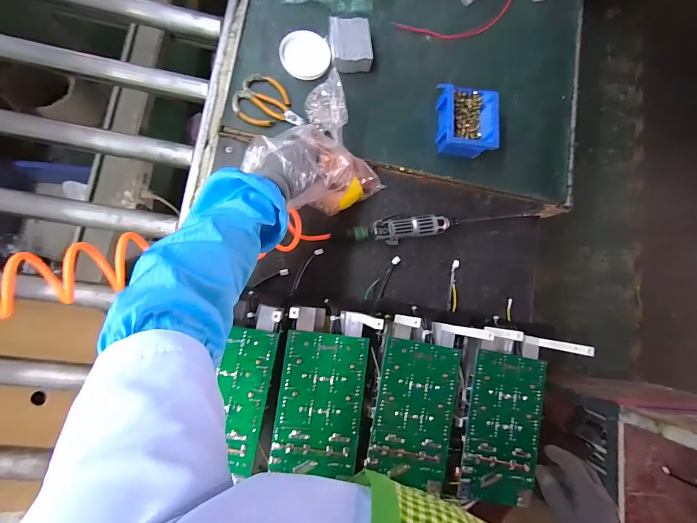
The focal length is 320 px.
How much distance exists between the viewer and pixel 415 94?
2.311ft

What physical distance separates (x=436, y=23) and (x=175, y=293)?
79.8cm

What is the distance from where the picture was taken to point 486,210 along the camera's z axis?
69.3 cm

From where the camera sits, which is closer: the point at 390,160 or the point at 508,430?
the point at 508,430

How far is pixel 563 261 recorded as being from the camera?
5.658 ft

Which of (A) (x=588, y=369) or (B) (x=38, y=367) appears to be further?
(A) (x=588, y=369)

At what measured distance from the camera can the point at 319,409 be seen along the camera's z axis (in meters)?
0.480

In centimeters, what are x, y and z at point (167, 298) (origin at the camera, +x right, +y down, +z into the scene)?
(-15.5, 3.2, 27.7)

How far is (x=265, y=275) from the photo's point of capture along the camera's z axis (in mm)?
608

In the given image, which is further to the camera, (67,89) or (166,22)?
(67,89)

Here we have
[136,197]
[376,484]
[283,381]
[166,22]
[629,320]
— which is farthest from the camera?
[629,320]

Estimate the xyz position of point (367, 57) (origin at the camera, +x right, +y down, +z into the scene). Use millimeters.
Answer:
(38, -406, 636)

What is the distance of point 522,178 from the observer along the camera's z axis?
708 mm

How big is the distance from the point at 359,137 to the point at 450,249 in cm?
30.0

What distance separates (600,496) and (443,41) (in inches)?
33.96

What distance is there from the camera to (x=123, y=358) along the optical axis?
238 mm

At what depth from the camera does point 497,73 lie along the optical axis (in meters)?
0.728

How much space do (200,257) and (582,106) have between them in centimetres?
197.4

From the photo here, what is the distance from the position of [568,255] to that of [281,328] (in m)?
1.710

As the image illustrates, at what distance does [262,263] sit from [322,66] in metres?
0.423

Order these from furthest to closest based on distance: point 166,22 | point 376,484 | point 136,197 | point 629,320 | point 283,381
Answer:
point 629,320 > point 136,197 > point 166,22 > point 283,381 > point 376,484

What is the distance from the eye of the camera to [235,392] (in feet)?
1.521

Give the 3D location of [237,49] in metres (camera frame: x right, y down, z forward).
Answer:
(-0.225, -0.427, 0.646)
